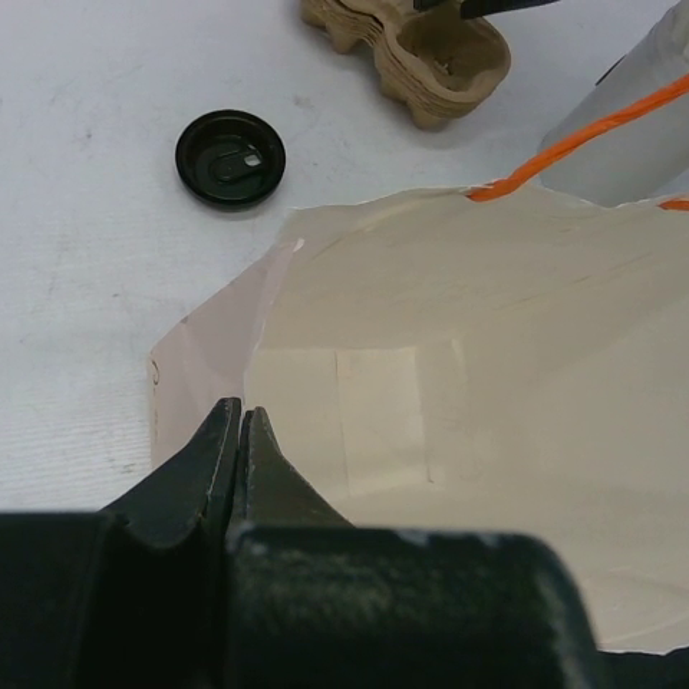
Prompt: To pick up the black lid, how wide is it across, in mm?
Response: Roughly 88 mm.

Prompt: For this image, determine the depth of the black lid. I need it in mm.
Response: Roughly 478 mm.

